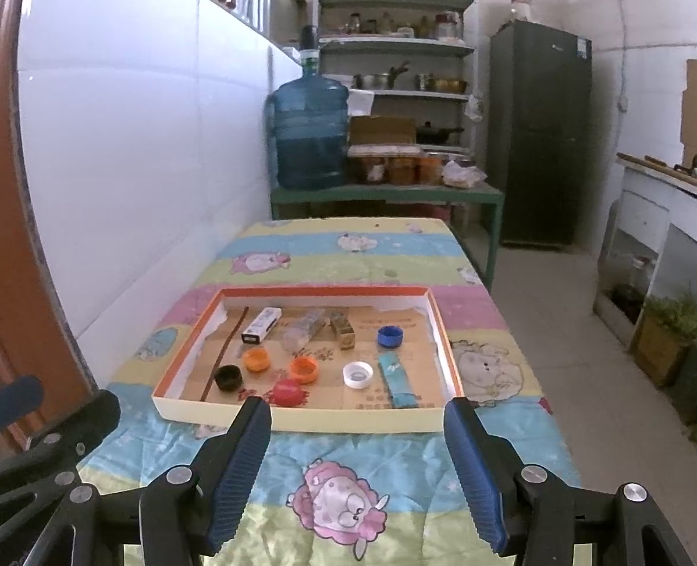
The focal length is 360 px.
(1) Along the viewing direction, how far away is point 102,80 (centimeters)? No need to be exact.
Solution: 32 centimeters
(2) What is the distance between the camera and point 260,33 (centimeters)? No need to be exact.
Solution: 94 centimeters
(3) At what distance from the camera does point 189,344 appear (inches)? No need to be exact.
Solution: 16 inches
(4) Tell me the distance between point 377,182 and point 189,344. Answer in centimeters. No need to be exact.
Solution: 100 centimeters
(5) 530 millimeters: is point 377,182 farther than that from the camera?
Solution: yes
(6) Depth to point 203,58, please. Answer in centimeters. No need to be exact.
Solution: 59 centimeters
